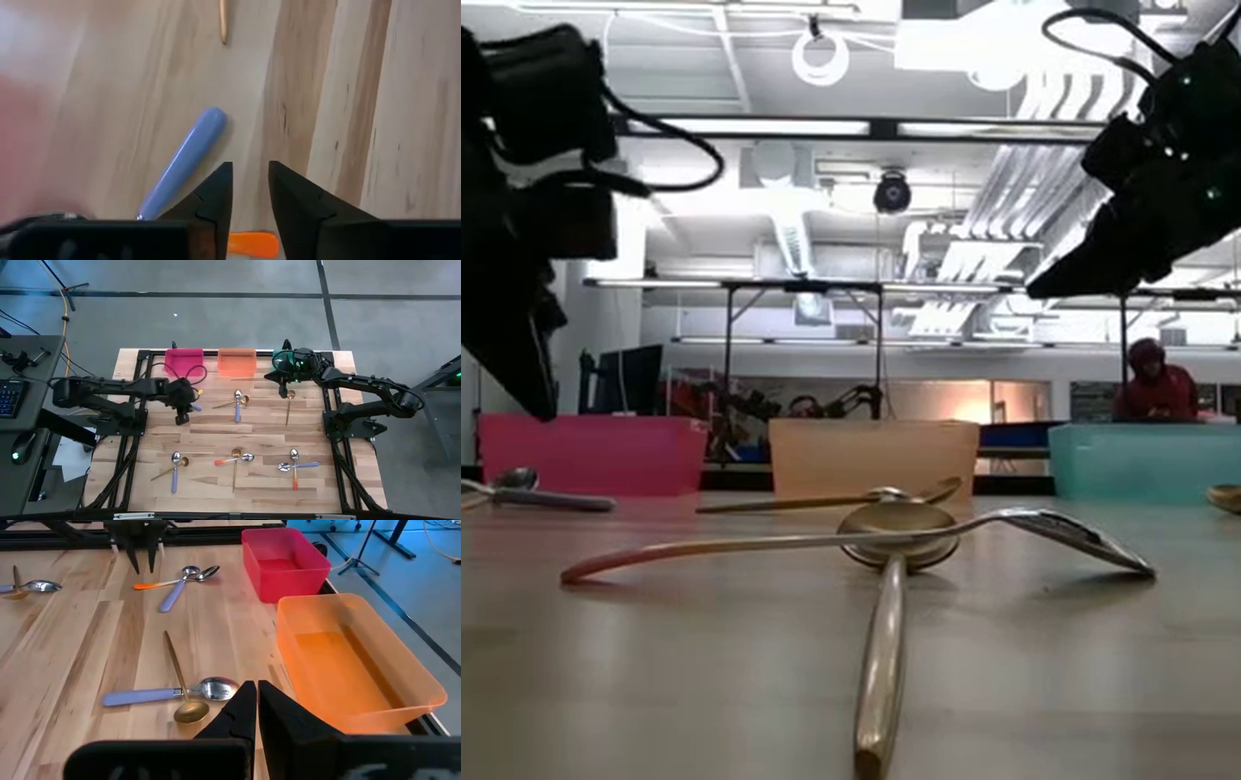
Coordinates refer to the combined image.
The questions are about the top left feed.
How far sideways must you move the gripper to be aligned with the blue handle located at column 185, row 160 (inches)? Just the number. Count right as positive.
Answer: -1.6
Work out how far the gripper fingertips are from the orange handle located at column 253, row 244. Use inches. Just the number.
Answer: 2.7
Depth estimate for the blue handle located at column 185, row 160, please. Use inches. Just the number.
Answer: 6.2
